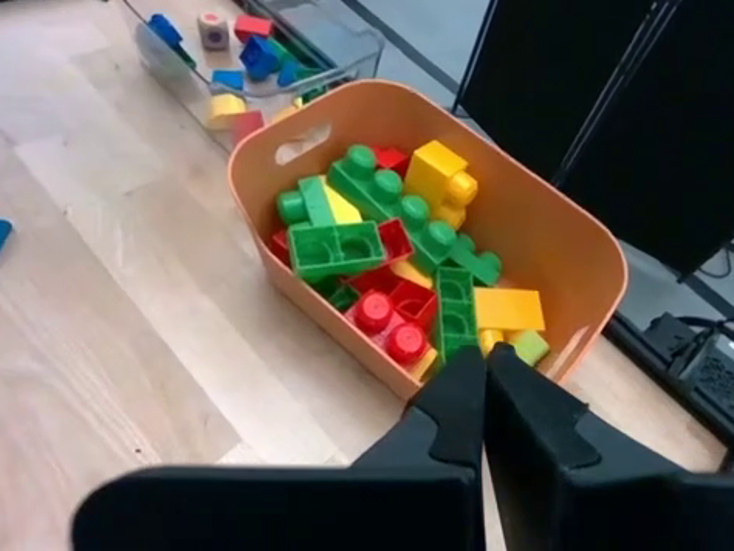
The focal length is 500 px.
is the yellow block located at [508, 308] more than 7 cm across
True or false? false
The red block located at [251, 25] is the target. Which way does the orange tub located at [556, 248] have to move in the image to reach it, right or left? left
If the red block located at [251, 25] stays put, which way does the yellow block located at [508, 308] go to reach it, right or left? left
In this photo, which way must the orange tub located at [556, 248] travel vertically to reach the red block located at [251, 25]: up or down? up
When the red block located at [251, 25] is moved to the yellow block located at [508, 308], is the motion up or down in the image? down
